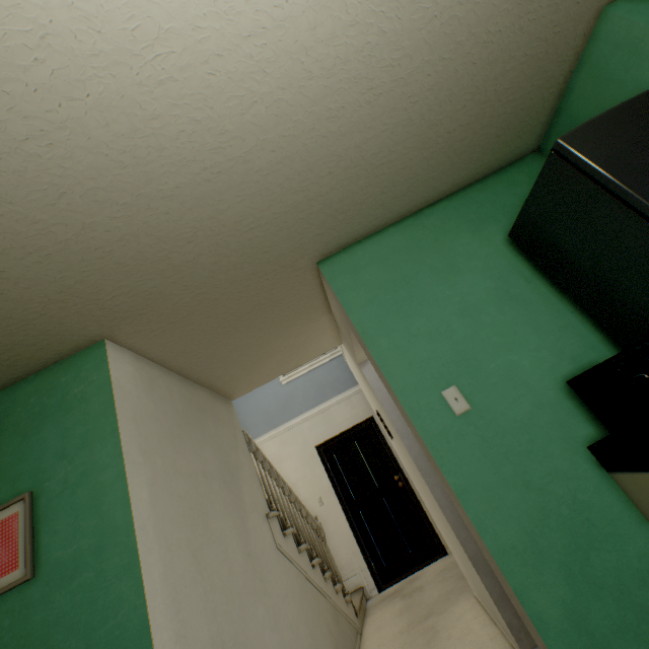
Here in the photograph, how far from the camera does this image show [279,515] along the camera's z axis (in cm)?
309

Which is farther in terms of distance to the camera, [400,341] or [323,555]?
[323,555]

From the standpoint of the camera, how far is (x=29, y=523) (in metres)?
1.42

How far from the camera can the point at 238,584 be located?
1854mm

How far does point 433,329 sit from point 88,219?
64.7 inches

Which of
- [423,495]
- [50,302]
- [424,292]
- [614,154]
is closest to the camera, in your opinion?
[614,154]

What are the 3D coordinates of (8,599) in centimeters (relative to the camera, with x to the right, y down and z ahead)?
(-129, 112, 132)

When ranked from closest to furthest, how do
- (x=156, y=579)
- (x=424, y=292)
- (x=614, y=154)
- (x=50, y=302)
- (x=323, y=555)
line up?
(x=614, y=154)
(x=156, y=579)
(x=50, y=302)
(x=424, y=292)
(x=323, y=555)

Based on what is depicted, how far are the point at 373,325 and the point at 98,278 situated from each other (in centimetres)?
137

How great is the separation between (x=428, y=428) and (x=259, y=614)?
1526 mm

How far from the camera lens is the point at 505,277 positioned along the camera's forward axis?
71.7 inches

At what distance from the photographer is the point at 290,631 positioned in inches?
84.4

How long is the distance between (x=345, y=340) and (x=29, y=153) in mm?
2241

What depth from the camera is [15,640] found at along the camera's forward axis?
1259mm

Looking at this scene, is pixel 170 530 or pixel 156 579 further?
pixel 170 530

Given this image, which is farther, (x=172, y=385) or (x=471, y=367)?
(x=172, y=385)

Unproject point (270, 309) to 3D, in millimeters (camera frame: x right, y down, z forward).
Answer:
(-381, -103, 2281)

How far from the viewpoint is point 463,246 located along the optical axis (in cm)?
195

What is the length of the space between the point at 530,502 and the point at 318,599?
2446 millimetres

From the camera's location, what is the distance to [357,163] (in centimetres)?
160

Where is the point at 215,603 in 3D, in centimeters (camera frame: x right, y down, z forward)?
(-54, 137, 159)

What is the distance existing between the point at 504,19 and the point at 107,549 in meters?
2.73

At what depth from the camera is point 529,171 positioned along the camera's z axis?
2100 millimetres
